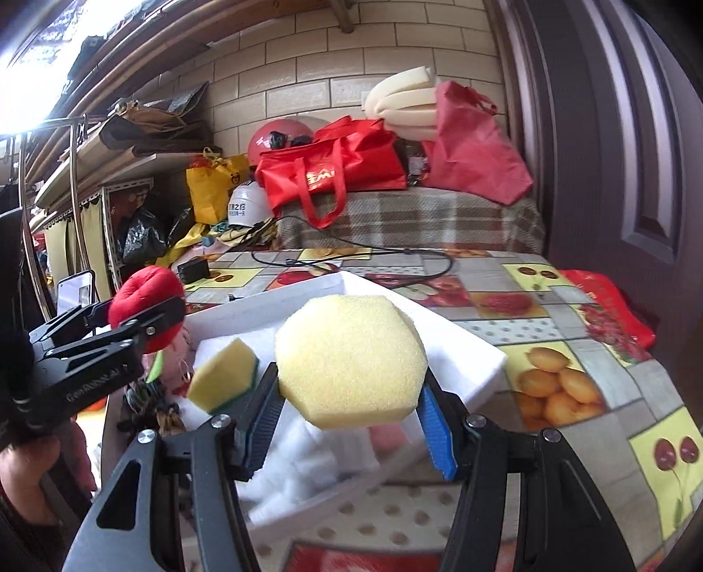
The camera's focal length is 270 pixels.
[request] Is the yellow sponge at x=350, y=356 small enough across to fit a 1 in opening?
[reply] No
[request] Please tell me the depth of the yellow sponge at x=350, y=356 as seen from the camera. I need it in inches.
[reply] 4.1 in
